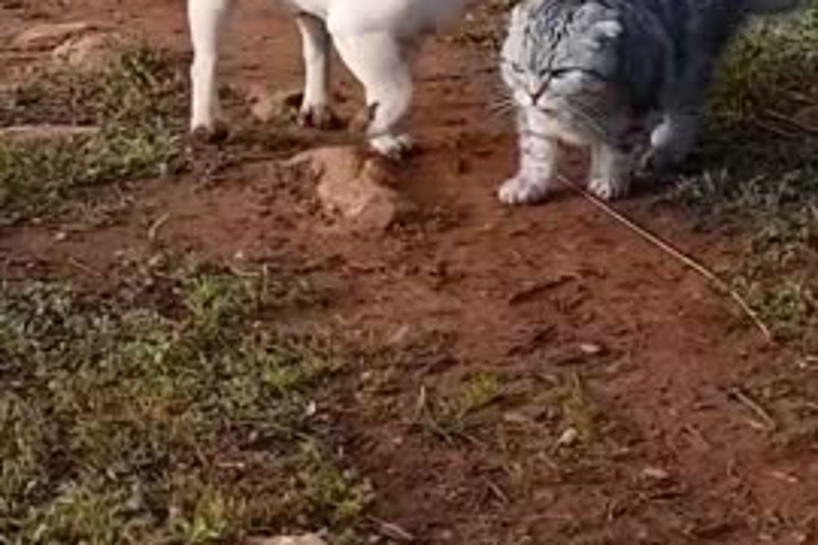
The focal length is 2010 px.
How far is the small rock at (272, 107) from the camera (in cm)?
576.2
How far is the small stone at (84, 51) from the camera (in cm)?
616.0
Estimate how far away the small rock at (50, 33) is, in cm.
650.4
